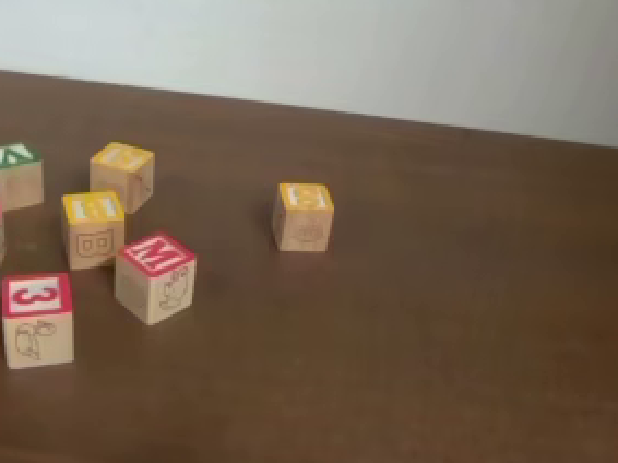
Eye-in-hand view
Width-wise, the yellow-faced cube seen at (304,210) comes in at 35 mm.
